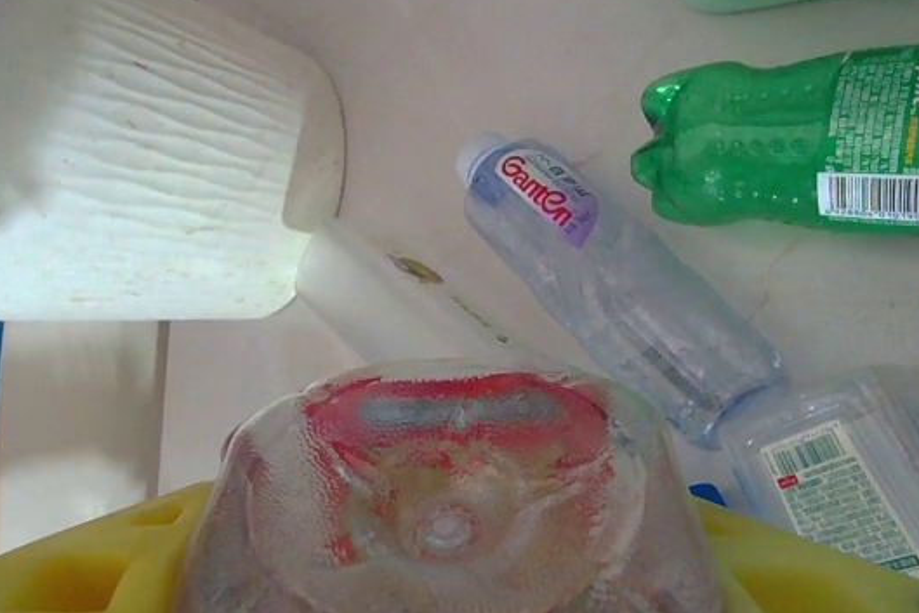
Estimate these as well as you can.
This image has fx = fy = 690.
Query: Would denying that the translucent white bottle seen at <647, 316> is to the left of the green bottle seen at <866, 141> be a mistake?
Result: Yes.
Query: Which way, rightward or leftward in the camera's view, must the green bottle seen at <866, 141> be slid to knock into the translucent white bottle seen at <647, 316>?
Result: Leftward.
